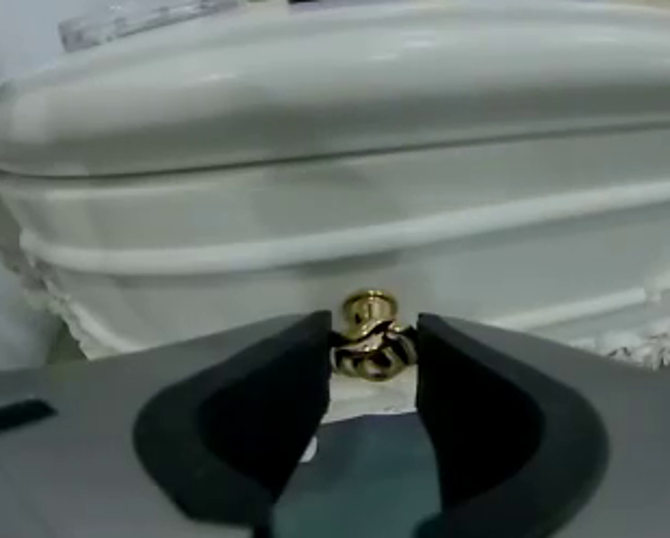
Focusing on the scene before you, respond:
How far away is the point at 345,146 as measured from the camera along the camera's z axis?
7.8 cm

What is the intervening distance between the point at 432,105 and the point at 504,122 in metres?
0.028

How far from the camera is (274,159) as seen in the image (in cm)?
8.1

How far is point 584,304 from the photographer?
0.383ft

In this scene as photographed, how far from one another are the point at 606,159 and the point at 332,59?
9.2 centimetres

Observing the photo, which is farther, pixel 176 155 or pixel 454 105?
pixel 176 155

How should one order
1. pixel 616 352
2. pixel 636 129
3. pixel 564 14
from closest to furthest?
pixel 564 14 → pixel 636 129 → pixel 616 352

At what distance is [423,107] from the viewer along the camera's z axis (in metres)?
0.057

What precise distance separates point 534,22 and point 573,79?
15 mm

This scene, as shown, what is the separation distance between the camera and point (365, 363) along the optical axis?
4.32 inches

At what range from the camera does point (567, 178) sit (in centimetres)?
8.3

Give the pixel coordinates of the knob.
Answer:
(367,324)

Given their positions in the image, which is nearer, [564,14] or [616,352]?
[564,14]

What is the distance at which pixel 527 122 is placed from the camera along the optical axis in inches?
2.71

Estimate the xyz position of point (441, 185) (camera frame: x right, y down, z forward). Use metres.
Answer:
(0.029, -0.022, 0.085)

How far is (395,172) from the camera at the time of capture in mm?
82

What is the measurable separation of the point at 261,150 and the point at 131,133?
0.109ft

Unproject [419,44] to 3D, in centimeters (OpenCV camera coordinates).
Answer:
(1.5, -4.1, 4.9)
